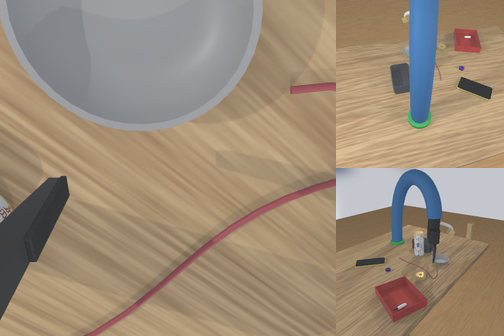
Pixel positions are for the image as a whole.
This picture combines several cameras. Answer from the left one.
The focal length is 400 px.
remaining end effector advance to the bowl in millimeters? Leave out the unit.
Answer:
40
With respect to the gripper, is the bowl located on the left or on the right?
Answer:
left
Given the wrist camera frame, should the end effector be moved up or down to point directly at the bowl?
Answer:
up
